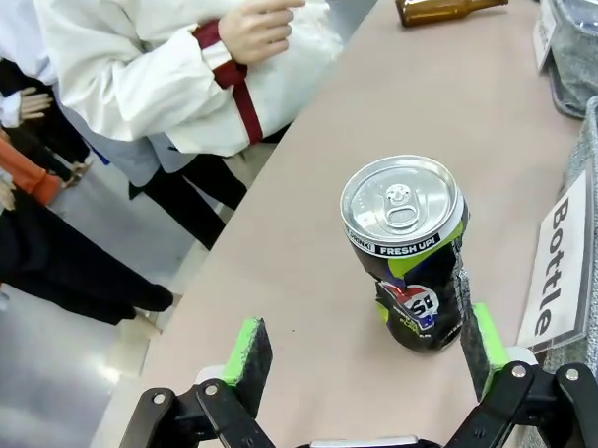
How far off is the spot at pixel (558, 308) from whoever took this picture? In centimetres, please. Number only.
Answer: 16.4
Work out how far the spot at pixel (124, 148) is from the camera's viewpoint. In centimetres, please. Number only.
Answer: 97.9
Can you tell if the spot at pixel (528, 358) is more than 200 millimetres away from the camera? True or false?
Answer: False
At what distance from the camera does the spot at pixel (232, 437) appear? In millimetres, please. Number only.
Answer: 73
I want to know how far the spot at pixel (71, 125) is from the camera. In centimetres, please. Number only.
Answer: 93.6
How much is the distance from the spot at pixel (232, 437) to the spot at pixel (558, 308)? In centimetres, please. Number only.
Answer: 18.8
